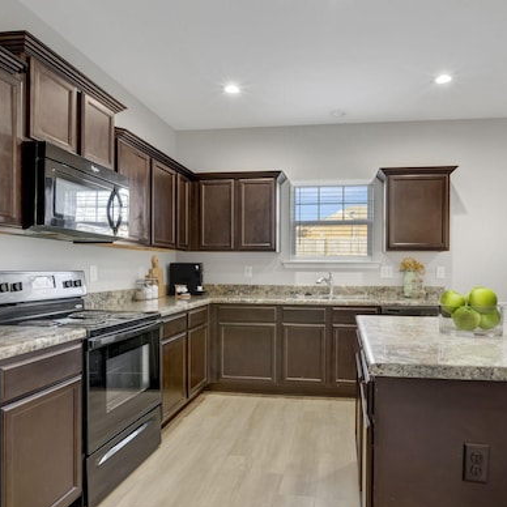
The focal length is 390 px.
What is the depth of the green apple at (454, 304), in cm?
180.1
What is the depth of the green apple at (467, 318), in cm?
171.3
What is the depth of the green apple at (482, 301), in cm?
167.3
